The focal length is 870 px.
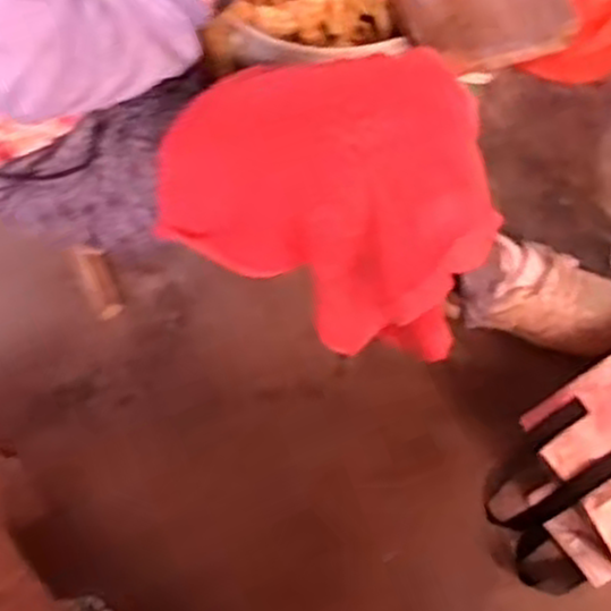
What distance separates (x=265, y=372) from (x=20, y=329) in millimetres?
322

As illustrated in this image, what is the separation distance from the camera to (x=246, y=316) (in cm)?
108.2

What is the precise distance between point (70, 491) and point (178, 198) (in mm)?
417

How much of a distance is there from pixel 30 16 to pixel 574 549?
69.3 cm

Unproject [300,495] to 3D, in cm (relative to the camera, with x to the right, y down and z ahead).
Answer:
(-0.2, 20.8, 95.5)

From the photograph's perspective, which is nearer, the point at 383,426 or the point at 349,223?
the point at 349,223

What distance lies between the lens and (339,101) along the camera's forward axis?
2.062ft

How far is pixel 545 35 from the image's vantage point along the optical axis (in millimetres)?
823

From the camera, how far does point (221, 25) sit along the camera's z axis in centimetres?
92.6

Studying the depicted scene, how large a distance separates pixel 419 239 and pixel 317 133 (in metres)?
0.119

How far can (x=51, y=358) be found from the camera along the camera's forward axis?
1103 mm

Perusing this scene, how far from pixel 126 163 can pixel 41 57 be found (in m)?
0.150

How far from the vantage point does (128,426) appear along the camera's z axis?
1042mm

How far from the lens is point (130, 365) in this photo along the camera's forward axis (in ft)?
3.558

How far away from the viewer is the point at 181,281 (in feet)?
3.706

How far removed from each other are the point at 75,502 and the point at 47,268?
1.106 ft

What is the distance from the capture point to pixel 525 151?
1176 mm

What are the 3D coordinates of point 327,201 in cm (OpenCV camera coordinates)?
(1.8, -8.0, 67.1)

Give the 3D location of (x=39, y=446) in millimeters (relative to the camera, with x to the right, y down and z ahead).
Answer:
(-297, 160, 1030)
